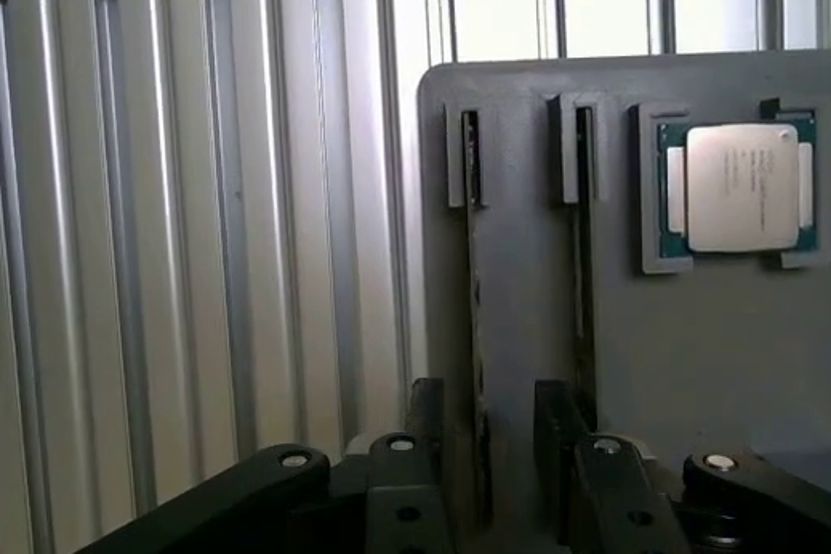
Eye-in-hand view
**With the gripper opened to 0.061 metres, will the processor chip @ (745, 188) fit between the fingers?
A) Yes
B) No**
A)

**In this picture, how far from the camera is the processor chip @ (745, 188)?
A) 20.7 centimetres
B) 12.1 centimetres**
A)

